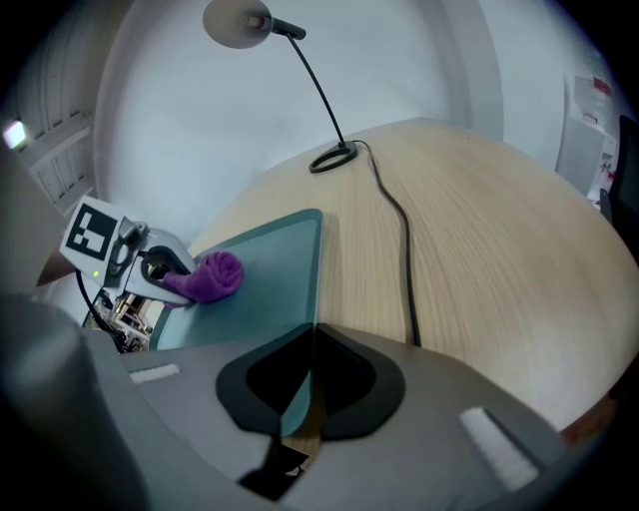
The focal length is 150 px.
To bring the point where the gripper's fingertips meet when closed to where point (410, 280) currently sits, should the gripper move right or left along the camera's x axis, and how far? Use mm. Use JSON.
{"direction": "right", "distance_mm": 70}

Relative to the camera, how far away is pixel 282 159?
2.593ft

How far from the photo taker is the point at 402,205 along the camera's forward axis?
0.15 m

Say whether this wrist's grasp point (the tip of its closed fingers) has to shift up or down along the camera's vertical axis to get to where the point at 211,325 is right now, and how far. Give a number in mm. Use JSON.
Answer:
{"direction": "down", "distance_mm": 34}

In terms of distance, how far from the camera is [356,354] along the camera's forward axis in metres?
0.06

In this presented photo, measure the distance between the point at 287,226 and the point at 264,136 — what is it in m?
0.82

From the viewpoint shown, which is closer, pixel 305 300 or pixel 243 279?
pixel 305 300

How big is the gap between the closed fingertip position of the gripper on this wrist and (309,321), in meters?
0.01

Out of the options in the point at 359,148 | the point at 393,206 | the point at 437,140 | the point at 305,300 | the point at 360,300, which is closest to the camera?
the point at 360,300

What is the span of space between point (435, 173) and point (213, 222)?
728mm

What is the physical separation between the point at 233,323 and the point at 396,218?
20.3 cm

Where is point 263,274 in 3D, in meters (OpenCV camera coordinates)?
(-0.065, 0.025, 0.166)

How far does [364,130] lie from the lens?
60.4 centimetres

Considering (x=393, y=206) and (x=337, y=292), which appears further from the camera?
(x=393, y=206)

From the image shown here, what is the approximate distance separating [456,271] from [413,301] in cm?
3.8

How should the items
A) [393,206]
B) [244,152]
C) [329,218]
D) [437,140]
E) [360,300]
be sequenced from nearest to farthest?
1. [360,300]
2. [393,206]
3. [329,218]
4. [437,140]
5. [244,152]

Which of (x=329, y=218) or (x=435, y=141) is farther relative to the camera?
(x=435, y=141)

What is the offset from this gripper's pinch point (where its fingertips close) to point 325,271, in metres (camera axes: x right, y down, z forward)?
(0.013, -0.035, 0.032)

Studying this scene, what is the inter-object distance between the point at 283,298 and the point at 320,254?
5.8 cm

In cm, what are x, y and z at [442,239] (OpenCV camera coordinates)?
(9.9, -1.1, 10.2)

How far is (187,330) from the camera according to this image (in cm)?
15.5

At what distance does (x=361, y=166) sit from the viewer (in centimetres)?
27.7

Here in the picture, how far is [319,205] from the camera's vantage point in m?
0.23

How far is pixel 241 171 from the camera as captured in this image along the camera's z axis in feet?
2.84

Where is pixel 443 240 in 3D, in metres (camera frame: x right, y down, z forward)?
(0.099, -0.010, 0.101)

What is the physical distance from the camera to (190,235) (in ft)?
4.77

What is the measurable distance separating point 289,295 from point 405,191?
180 millimetres
